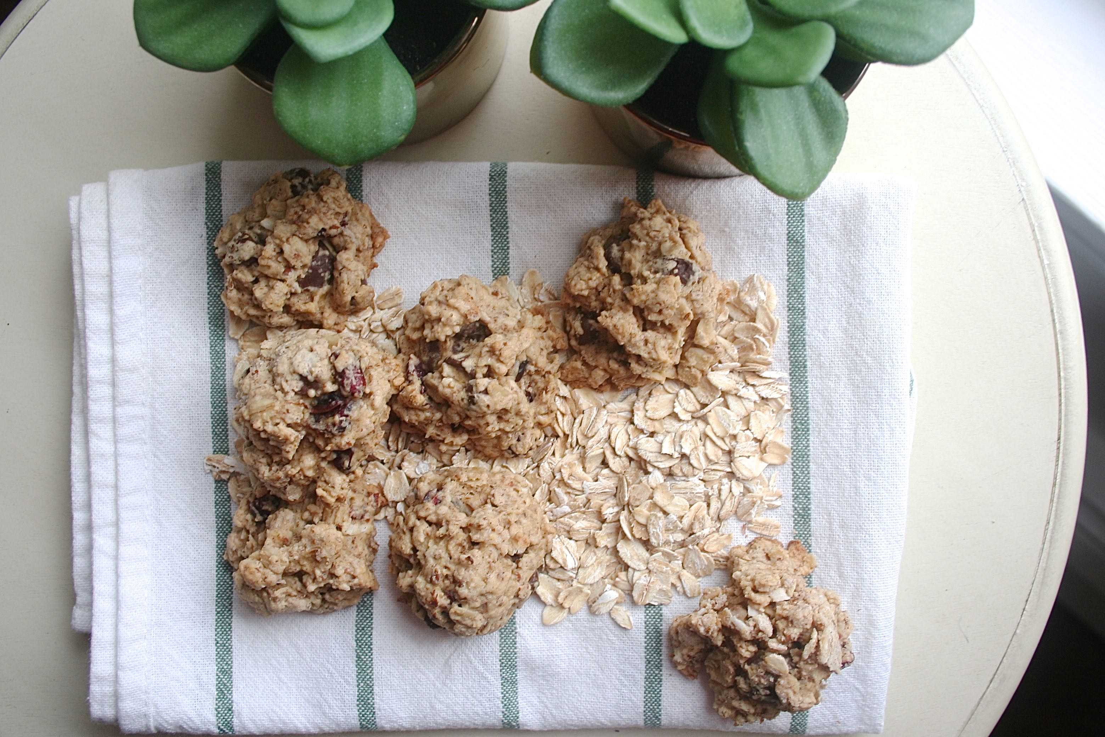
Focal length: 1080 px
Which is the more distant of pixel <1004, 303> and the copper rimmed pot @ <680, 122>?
pixel <1004, 303>

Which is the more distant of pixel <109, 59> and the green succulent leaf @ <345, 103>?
pixel <109, 59>

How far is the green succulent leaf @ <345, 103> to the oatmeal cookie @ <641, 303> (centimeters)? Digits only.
12

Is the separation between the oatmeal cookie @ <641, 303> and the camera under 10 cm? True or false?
False

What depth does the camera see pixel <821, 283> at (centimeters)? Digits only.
40

